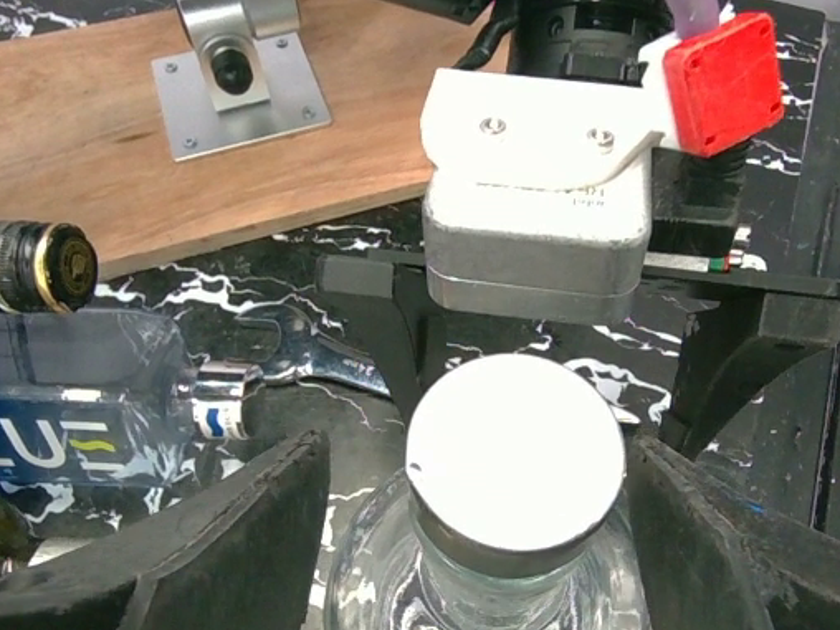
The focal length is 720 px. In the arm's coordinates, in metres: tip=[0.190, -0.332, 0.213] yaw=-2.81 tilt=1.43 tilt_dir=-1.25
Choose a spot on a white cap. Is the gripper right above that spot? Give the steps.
White cap: pixel (515, 443)
Going straight down, the gripper lands at: (475, 449)
Offset right in the image ≈ 0.005 m
Offset up in the image ≈ -0.016 m
Image right, in the arm's axes = (cos(yaw), sin(yaw)) = (cos(-2.81), sin(-2.81)) = (-0.946, -0.326)
Image up, in the arm's axes = (-sin(yaw), cos(yaw)) = (0.326, -0.946)
Move = offset right × image right + offset up × image up = 0.005 × (-0.946, -0.326) + (-0.016) × (0.326, -0.946) = (-0.010, 0.014) m
New position = tip + move = (0.190, -0.332) + (-0.010, 0.014) = (0.180, -0.318) m
Distance to move = √((-0.010)² + 0.014²) = 0.017 m
Lined up (within 0.02 m)? 0.017 < 0.02, so yes
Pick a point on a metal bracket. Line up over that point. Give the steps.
Metal bracket: pixel (238, 60)
Going straight down, the gripper lands at: (475, 449)
Offset right in the image ≈ -0.138 m
Offset up in the image ≈ 0.311 m
Image right, in the arm's axes = (cos(yaw), sin(yaw)) = (cos(-2.81), sin(-2.81)) = (-0.946, -0.326)
Image up, in the arm's axes = (-sin(yaw), cos(yaw)) = (0.326, -0.946)
Move = offset right × image right + offset up × image up = -0.138 × (-0.946, -0.326) + 0.311 × (0.326, -0.946) = (0.232, -0.249) m
New position = tip + move = (0.190, -0.332) + (0.232, -0.249) = (0.422, -0.581) m
Distance to move = √(0.232² + (-0.249)²) = 0.340 m
Already lined up (within 0.02 m)? 0.340 ≥ 0.02, so no
